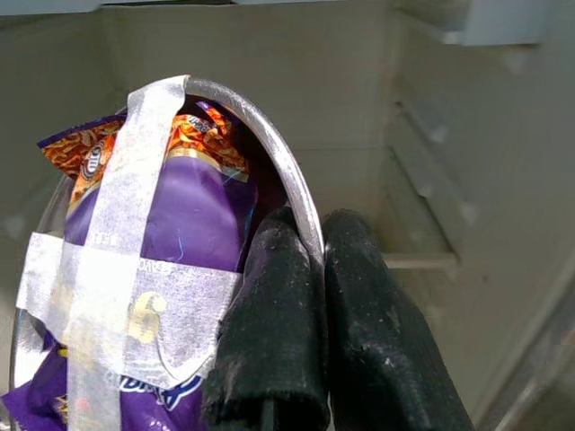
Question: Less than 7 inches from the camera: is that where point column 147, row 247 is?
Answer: Yes.

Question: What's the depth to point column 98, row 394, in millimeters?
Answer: Approx. 104 millimeters.

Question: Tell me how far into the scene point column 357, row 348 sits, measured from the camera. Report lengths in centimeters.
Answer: Approx. 5.7 centimeters.

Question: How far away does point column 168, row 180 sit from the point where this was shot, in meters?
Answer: Approx. 0.112 meters.

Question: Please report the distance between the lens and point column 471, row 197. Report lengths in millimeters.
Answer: Approx. 283 millimeters.

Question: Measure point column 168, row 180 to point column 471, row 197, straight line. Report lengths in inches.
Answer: Approx. 9.8 inches.

